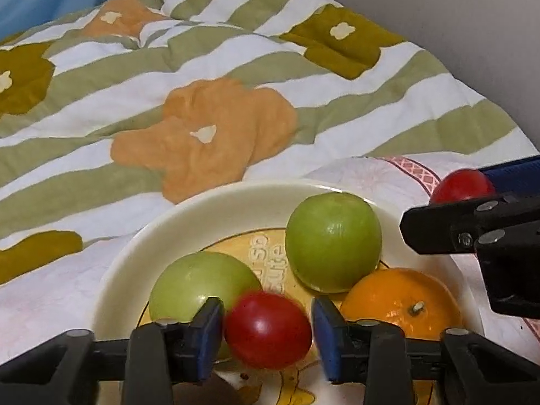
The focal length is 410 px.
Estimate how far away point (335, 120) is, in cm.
59.2
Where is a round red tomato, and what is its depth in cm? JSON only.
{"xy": [268, 330], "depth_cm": 13.4}
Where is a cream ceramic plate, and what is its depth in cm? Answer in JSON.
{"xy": [221, 206], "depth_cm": 23.8}
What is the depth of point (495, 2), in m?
0.677
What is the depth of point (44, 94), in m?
0.624
